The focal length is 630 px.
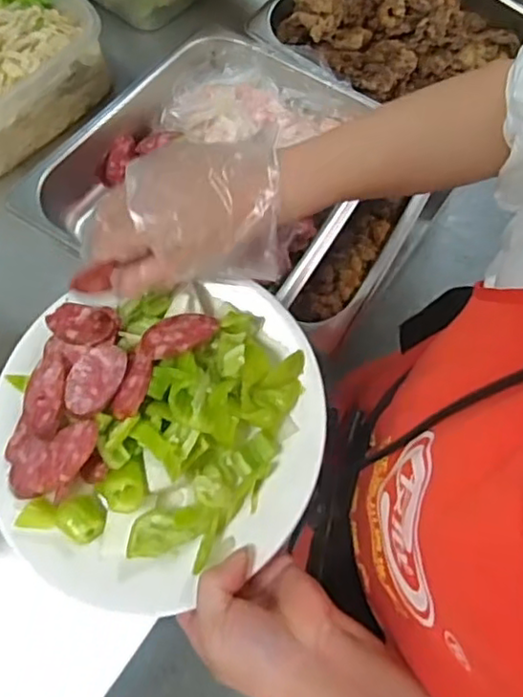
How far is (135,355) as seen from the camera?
464mm

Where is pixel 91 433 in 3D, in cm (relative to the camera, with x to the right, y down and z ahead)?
(-10.8, 4.5, 44.8)

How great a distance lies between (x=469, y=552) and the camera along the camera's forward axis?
0.294 meters

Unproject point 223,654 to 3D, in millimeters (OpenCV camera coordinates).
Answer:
(-19, 165, 429)

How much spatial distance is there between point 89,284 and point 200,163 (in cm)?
11.5

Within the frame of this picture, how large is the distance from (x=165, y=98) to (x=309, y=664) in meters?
0.565

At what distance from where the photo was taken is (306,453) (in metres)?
0.481

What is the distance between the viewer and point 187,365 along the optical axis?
45.5cm

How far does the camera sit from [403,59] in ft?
2.356

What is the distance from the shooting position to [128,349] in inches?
18.55

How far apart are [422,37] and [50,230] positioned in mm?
519

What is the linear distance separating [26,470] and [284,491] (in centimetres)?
17.4

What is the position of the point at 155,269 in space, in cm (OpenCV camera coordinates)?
(-7.1, -6.1, 43.9)

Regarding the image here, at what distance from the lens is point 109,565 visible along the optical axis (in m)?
0.471

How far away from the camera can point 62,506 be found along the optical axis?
465 millimetres

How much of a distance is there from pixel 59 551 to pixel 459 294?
14.36 inches

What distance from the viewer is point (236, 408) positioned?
0.463m
